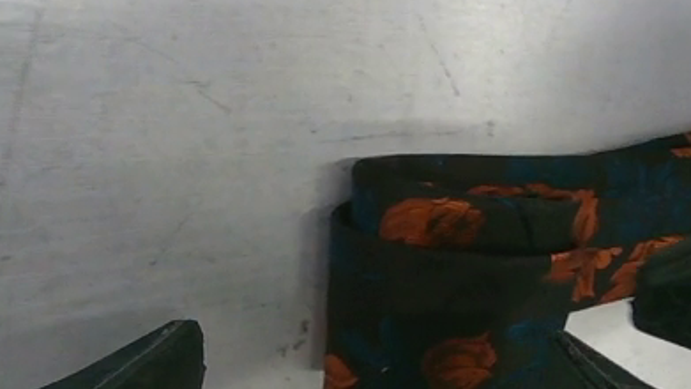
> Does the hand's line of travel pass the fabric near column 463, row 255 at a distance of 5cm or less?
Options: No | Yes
Yes
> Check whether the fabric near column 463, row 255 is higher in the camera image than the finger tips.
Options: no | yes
yes
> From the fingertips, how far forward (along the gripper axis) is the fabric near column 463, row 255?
1.7cm
